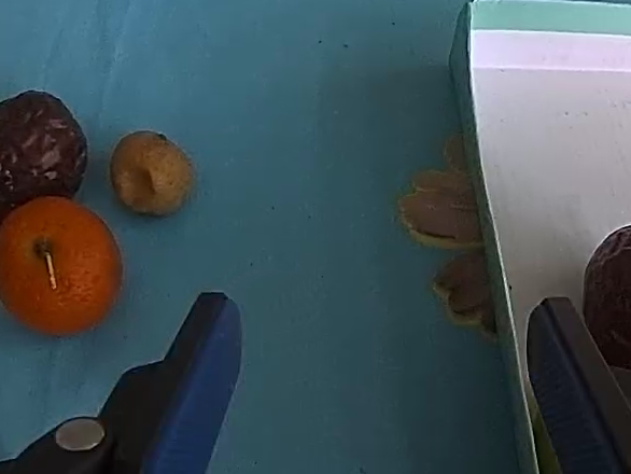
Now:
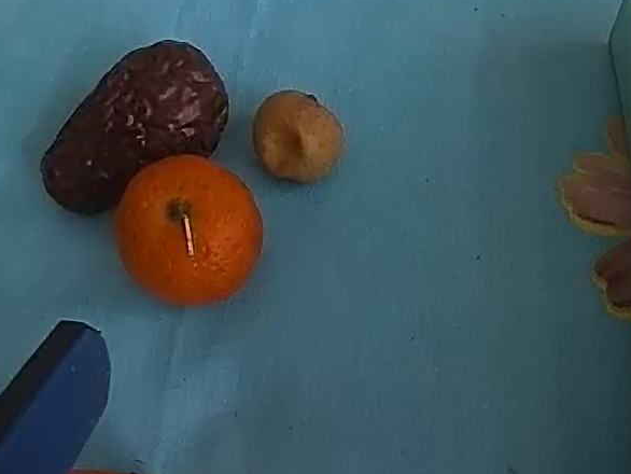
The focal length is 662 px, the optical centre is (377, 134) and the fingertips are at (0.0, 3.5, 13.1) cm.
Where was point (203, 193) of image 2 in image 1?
[64, 232]
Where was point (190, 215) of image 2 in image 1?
[52, 253]
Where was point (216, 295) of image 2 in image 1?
[83, 324]
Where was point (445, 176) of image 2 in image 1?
[289, 202]
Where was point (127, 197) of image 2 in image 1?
out of view
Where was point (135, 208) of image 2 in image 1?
[6, 248]
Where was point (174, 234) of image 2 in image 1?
[40, 270]
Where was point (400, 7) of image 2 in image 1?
[246, 45]
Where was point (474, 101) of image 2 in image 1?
[316, 130]
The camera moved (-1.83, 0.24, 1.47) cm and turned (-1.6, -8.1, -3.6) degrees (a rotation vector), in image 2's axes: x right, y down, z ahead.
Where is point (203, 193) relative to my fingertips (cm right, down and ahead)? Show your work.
Same point in image 1: (64, 232)
Lens distortion: too large to triangulate
Estimated depth ≈ 14.8 cm
Right of the camera = (x − centre x) × depth / focal length = (203 − 377) × 14.8 / 662 = -3.9 cm
Down from the camera = (y − centre y) × depth / focal length = (193 − 134) × 14.8 / 662 = 1.3 cm
From the fingertips = (right, down, depth) − fingertips = (-3.9, 1.3, 14.8) − (0.0, 3.5, 13.1) = (-3.9, -2.2, 1.7) cm
Would closing now pinch that exact spot? no
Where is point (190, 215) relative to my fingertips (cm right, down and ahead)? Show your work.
Same point in image 1: (52, 253)
Lens distortion: too large to triangulate
Estimated depth ≈ 14.4 cm
Right of the camera = (x − centre x) × depth / focal length = (190 − 377) × 14.4 / 662 = -4.1 cm
Down from the camera = (y − centre y) × depth / focal length = (215 − 134) × 14.4 / 662 = 1.8 cm
From the fingertips = (right, down, depth) − fingertips = (-4.1, 1.8, 14.4) − (0.0, 3.5, 13.1) = (-4.1, -1.7, 1.3) cm
Would closing now pinch that exact spot? no
